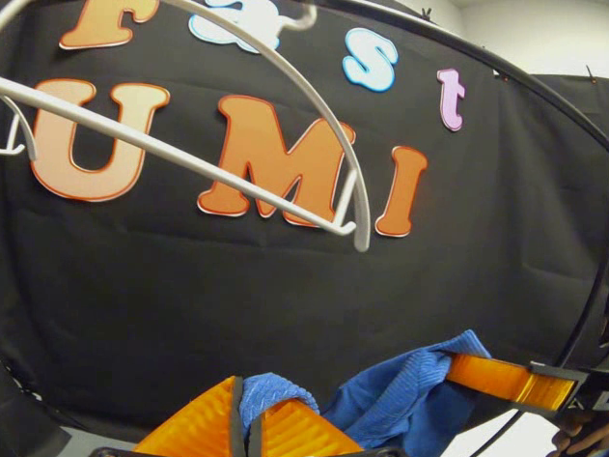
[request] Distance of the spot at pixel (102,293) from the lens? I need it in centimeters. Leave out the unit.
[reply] 63.1
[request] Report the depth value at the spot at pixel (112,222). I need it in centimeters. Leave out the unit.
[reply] 60.1
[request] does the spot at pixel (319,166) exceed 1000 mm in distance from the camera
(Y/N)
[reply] N.
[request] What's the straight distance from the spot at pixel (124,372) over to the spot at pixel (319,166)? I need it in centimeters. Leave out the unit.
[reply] 87.0
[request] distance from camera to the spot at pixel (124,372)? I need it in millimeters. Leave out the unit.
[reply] 711
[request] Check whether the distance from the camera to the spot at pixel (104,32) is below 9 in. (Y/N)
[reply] N.
